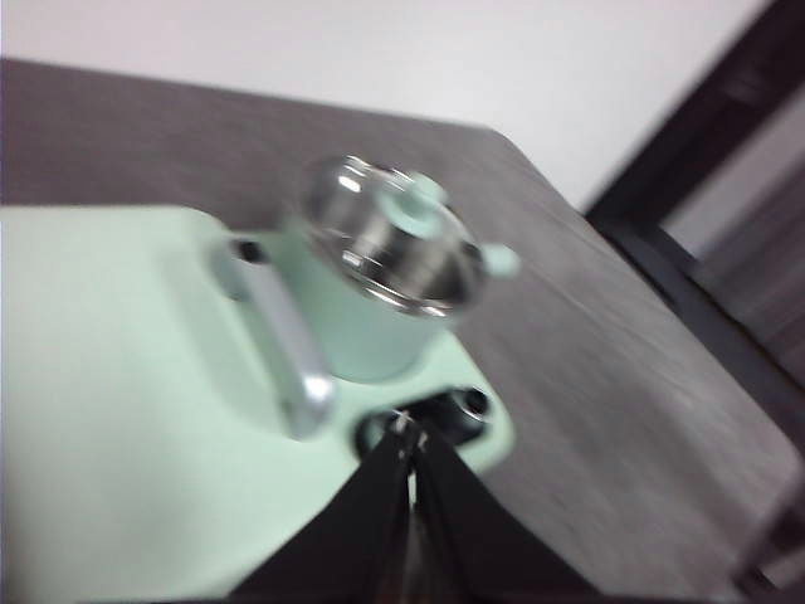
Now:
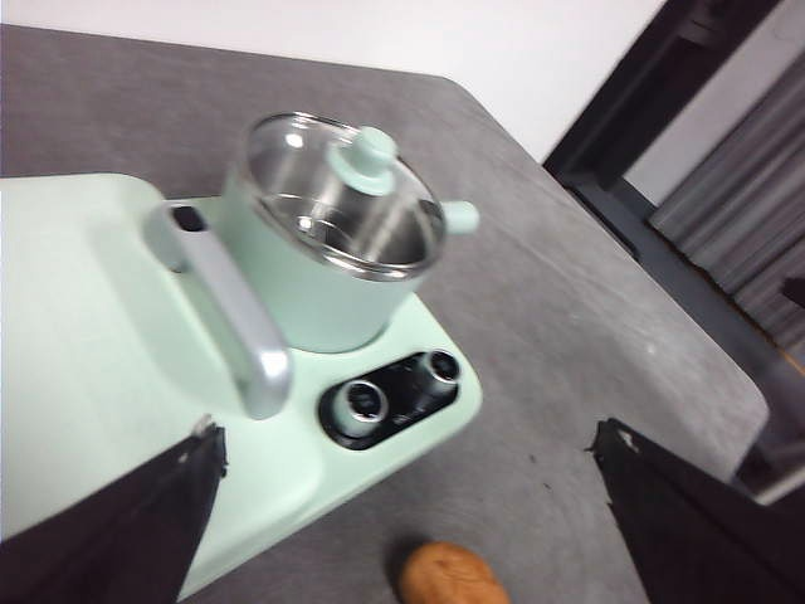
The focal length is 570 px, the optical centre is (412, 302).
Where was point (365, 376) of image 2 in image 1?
[399, 408]
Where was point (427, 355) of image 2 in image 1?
[461, 392]
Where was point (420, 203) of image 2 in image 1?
[463, 246]
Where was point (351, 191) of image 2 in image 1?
[399, 233]
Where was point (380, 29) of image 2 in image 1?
[429, 81]
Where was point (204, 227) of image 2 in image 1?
[265, 261]
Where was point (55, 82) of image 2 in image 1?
[132, 121]
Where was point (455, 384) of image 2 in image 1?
[487, 422]
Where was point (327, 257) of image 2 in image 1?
[374, 292]
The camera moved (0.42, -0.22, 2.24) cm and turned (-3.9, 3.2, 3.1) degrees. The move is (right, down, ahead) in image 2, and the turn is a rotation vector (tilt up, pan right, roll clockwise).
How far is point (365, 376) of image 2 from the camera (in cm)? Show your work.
In image 1: (399, 408)
Lens distortion: small
Corrected for the turn = (399, 408) rotated by (3.9, -3.2, -3.1) degrees = (372, 370)
Shift in x = 372 - 365 = 7 px, too small to triangulate
Estimated depth ≈ 41.2 cm
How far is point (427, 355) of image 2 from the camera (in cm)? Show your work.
In image 1: (461, 392)
Lens distortion: small
Corrected for the turn = (461, 392) rotated by (3.9, -3.2, -3.1) degrees = (432, 350)
Shift in x = 432 - 427 = 5 px, too small to triangulate
Estimated depth ≈ 43.2 cm
